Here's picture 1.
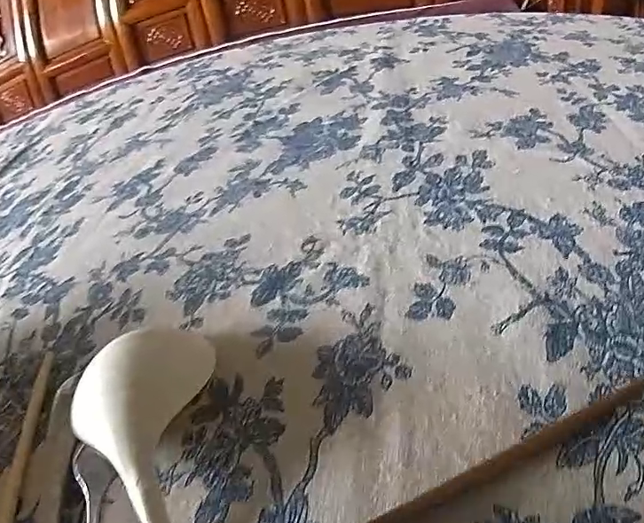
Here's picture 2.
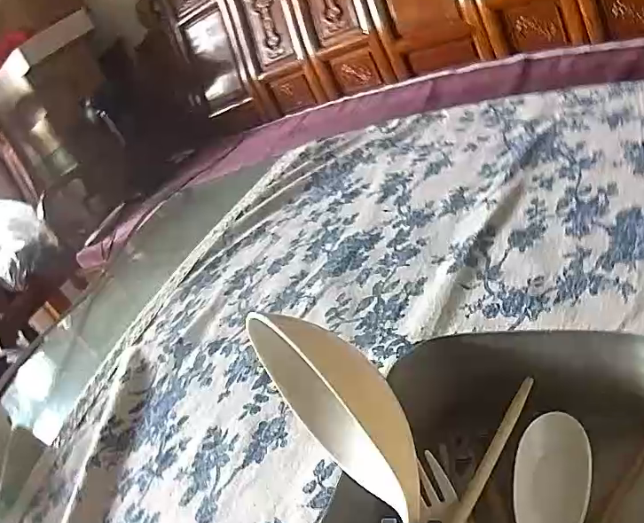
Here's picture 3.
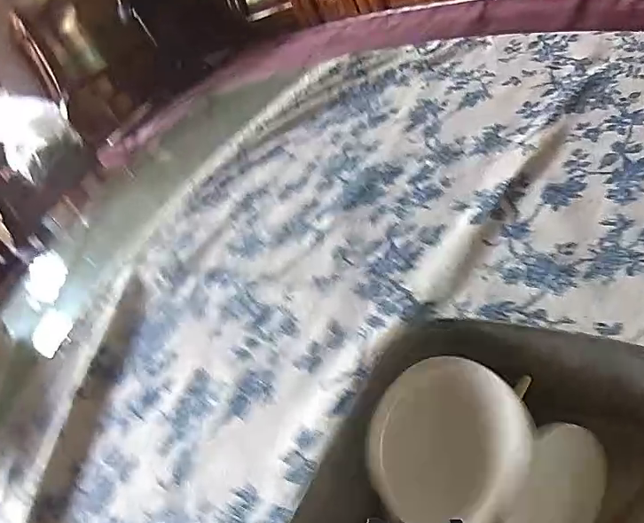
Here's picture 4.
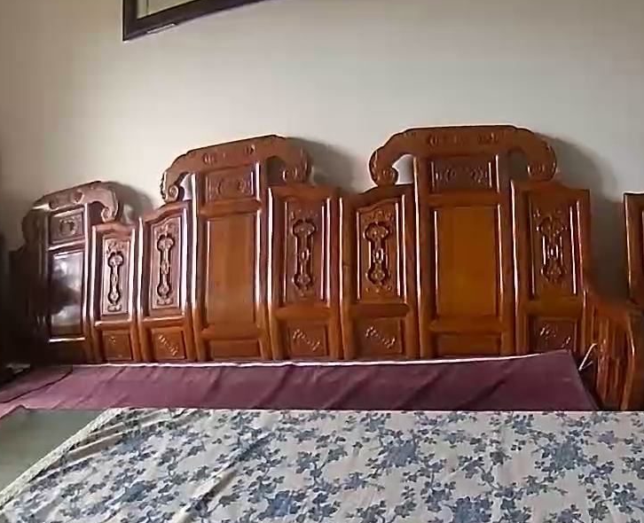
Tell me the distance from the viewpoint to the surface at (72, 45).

~191 cm

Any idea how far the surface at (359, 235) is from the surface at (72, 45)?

~143 cm

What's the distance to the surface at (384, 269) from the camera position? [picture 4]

~155 cm

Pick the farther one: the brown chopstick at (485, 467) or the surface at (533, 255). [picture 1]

the surface at (533, 255)

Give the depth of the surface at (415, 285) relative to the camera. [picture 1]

~19 cm

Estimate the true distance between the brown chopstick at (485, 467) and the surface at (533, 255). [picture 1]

~9 cm

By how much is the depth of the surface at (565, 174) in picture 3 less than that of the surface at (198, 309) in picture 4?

140 cm

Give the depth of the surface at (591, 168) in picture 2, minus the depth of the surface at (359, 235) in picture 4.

-119 cm

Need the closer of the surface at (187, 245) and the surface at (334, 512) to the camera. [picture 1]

the surface at (334, 512)

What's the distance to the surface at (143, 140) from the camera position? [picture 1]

~39 cm

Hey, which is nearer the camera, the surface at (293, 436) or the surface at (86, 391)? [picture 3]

the surface at (293, 436)

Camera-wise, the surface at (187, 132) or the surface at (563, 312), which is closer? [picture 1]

the surface at (563, 312)

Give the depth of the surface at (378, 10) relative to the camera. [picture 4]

~157 cm

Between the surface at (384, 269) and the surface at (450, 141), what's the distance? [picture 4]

~42 cm

